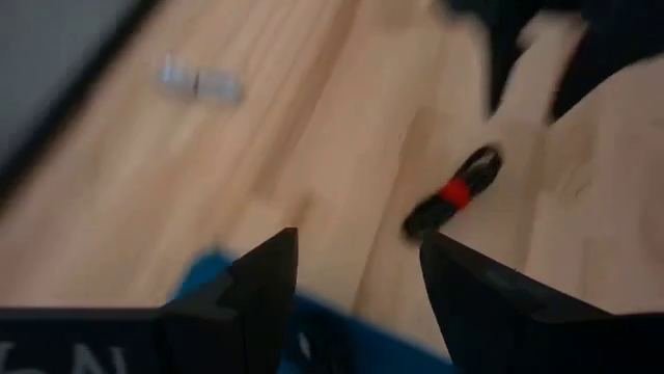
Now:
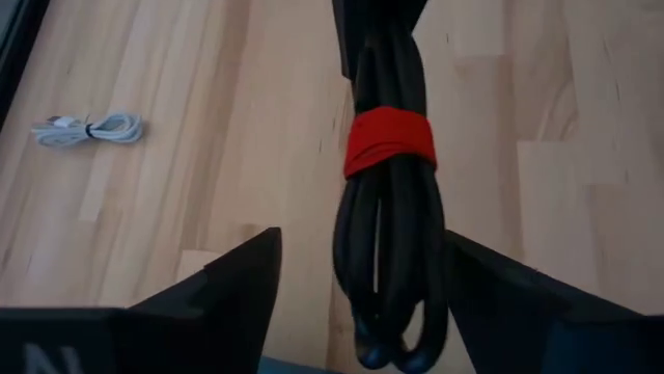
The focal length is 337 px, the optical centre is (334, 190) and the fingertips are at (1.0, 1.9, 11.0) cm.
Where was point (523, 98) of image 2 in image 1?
[551, 161]
